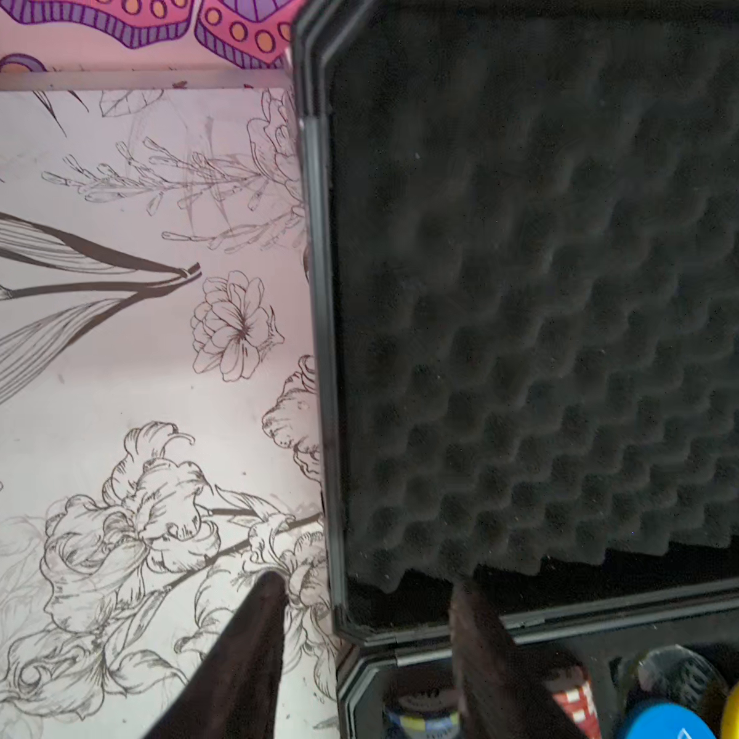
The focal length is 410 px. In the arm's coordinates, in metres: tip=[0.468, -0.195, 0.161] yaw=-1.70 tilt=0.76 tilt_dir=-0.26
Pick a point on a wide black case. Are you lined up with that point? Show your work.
Wide black case: at (730, 598)
Spot straight below the gripper: (349, 557)
Error right in the picture ≈ 0.185 m
Error up in the picture ≈ -0.025 m
Picture right, in the arm's axes = (cos(yaw), sin(yaw)) = (cos(-1.70), sin(-1.70)) = (-0.129, -0.992)
Picture up, in the arm's axes = (-sin(yaw), cos(yaw)) = (0.992, -0.129)
Move = error right × picture right + error up × picture up = 0.185 × (-0.129, -0.992) + (-0.025) × (0.992, -0.129) = (-0.049, -0.180) m
New position = tip + move = (0.468, -0.195) + (-0.049, -0.180) = (0.419, -0.375) m
Length of the move = √((-0.049)² + (-0.180)²) = 0.187 m
Lined up (within 0.02 m)? 0.187 ≥ 0.02, so no
